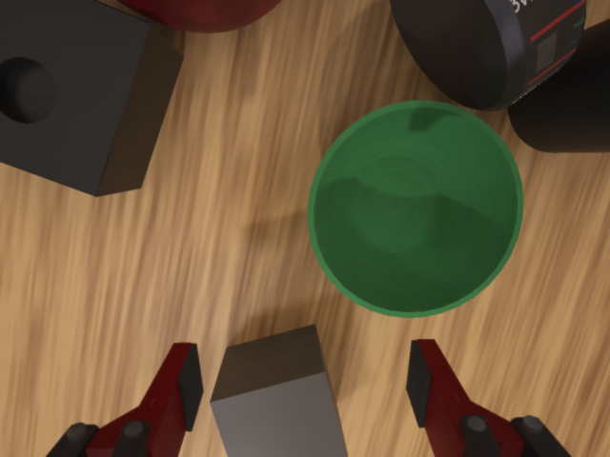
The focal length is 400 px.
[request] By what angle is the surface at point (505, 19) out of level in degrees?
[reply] 46
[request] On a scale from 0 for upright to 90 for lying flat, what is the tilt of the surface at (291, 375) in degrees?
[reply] 1
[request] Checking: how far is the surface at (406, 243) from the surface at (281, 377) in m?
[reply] 0.10
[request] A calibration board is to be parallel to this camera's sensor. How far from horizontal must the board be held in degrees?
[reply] 10
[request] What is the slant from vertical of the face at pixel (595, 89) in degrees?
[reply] 0
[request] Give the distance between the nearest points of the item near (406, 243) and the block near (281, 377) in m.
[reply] 0.03
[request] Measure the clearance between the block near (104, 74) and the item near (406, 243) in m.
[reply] 0.08
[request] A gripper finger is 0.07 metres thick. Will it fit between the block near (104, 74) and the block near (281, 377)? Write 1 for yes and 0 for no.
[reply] 1
